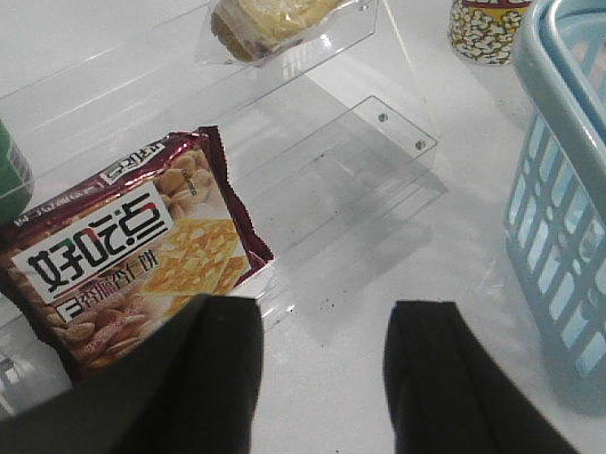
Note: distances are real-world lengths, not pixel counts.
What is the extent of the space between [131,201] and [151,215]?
1.5 cm

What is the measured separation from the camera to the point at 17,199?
0.307m

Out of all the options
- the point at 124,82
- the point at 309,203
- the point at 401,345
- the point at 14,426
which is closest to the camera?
the point at 14,426

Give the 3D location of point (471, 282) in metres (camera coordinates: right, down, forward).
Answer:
(0.125, 0.041, 0.413)

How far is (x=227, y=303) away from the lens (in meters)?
0.116

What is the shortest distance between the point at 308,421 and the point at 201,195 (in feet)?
0.518

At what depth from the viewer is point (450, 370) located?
9.1cm

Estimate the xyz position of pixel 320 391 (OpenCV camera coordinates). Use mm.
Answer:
(11, 108, 372)

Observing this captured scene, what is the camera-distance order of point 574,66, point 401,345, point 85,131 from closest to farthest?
point 401,345 → point 574,66 → point 85,131

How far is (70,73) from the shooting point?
0.563 meters

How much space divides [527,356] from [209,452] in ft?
1.148

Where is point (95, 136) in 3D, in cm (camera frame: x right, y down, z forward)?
(-18.6, -8.2, 51.2)

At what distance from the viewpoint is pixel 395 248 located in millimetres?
433

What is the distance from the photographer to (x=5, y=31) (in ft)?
2.006

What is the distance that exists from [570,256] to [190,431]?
29.0cm

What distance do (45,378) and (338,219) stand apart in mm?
233

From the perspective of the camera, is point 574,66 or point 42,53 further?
point 42,53

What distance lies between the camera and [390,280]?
41.7cm

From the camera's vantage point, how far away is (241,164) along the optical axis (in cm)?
48.9

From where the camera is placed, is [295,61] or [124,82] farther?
[124,82]

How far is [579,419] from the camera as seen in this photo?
35.4 centimetres

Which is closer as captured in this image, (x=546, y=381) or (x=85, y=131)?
(x=546, y=381)

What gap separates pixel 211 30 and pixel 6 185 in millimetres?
173
